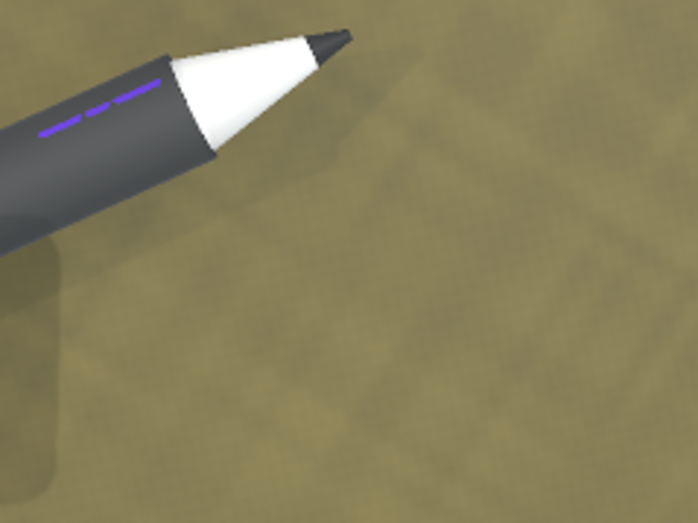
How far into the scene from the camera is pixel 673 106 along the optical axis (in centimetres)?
21.9

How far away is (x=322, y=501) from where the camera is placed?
224 millimetres

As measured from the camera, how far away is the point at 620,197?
22.1 cm

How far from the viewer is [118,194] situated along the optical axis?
0.683 ft

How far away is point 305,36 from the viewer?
210 mm

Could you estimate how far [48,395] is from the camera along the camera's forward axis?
22.1 cm
